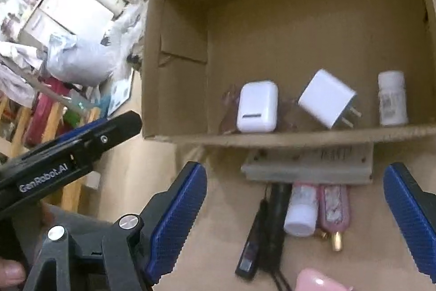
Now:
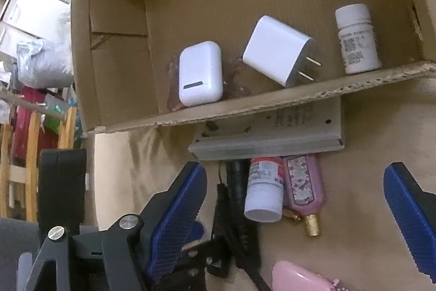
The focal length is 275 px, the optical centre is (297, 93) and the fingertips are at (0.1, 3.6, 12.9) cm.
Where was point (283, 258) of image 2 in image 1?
[308, 266]
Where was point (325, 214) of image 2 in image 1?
[349, 233]
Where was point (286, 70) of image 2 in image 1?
[334, 116]
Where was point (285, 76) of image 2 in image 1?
[332, 121]
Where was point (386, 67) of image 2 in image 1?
[411, 124]
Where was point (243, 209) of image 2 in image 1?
[283, 223]
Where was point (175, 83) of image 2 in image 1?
[232, 110]
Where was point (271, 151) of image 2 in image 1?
[312, 179]
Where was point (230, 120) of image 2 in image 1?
[281, 150]
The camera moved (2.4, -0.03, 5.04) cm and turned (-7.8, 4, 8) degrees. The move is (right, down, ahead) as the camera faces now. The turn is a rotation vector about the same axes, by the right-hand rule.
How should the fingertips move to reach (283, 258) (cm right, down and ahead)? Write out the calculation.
Same point in image 1: (308, 266)
Lens distortion: too large to triangulate
Depth ≈ 18.0 cm
Right of the camera ≈ -1.1 cm
Down from the camera ≈ 12.3 cm
From the fingertips = (right, down, depth) - fingertips = (-1.1, 12.3, 18.0) - (0.1, 3.6, 12.9) = (-1.2, 8.7, 5.1) cm
Between the fingers? no
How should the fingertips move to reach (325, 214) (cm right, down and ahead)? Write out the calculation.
Same point in image 1: (349, 233)
Lens distortion: too large to triangulate
Depth ≈ 17.8 cm
Right of the camera ≈ 1.9 cm
Down from the camera ≈ 8.4 cm
From the fingertips = (right, down, depth) - fingertips = (1.9, 8.4, 17.8) - (0.1, 3.6, 12.9) = (1.8, 4.8, 4.9) cm
Between the fingers? no
